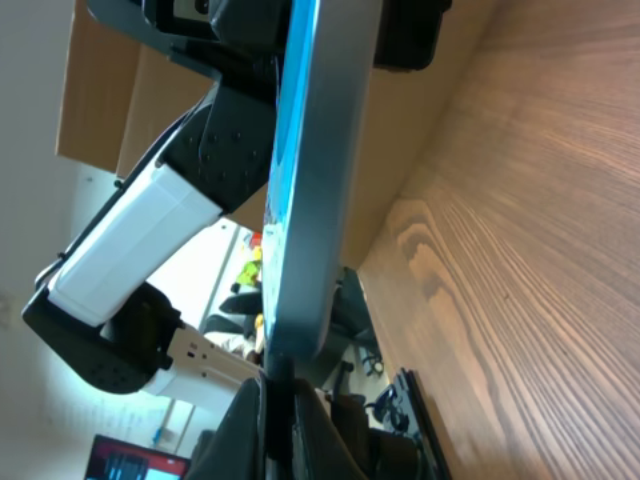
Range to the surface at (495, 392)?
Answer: From the lens, the surface at (495, 392) is about 0.485 m away.
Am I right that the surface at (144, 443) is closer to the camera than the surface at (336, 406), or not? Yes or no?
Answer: no
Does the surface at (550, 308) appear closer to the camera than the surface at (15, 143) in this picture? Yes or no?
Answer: yes
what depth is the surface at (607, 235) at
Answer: The z-distance from the camera to the surface at (607, 235) is 0.424 m.
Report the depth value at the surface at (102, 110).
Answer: The photo places the surface at (102, 110) at a depth of 0.887 m.
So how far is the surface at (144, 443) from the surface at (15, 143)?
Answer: distance from the surface at (144, 443) to the surface at (15, 143) is roughly 2.204 m
